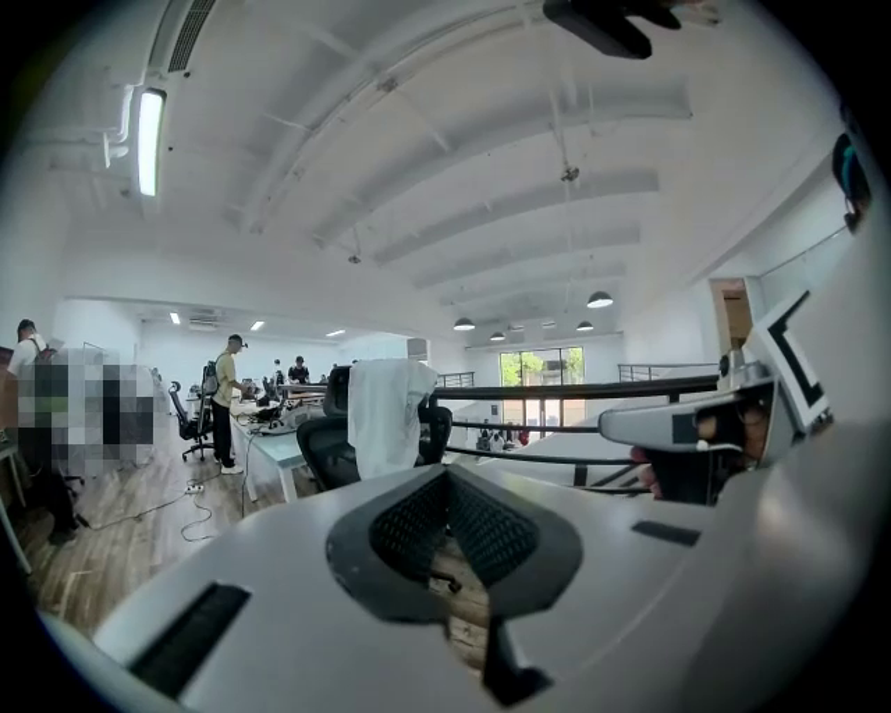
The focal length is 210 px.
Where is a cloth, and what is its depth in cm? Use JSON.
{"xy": [387, 390], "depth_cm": 50.6}
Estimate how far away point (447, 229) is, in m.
3.476
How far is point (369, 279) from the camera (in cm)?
452.2
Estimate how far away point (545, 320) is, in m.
6.562
